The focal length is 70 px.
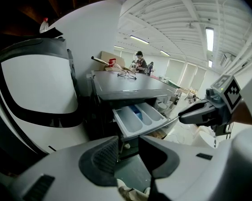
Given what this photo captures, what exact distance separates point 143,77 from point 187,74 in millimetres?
6570

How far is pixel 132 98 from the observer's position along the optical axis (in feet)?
0.685

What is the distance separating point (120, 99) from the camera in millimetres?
192

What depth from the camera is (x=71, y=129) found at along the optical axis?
0.978ft

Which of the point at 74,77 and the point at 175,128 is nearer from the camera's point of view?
the point at 74,77

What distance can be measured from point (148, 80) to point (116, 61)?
4.132ft

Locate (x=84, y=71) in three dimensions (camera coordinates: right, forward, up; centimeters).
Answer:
(-88.6, 128.7, 63.7)

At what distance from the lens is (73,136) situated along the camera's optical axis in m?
0.308

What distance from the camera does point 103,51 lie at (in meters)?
1.258

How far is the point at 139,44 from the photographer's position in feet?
13.066

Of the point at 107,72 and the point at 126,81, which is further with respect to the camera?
the point at 107,72

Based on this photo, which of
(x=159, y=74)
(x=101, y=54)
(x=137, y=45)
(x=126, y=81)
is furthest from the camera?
(x=159, y=74)

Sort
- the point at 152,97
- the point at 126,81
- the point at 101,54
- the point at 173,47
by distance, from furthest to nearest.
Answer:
the point at 173,47 > the point at 101,54 > the point at 126,81 > the point at 152,97

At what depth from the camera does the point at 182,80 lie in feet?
15.409

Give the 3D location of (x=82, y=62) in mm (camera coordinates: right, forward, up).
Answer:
(-894, 1160, 778)

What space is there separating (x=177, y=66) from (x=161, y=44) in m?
2.636

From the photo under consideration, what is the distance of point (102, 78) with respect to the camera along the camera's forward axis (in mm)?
362

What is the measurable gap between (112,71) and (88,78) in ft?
1.942

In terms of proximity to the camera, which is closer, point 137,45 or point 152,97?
point 152,97

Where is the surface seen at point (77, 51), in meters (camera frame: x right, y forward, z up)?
(-0.941, 0.980, 0.946)

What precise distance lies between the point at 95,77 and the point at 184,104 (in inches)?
165.02

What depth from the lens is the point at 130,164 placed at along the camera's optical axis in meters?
0.576

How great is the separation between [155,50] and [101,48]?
5197 mm
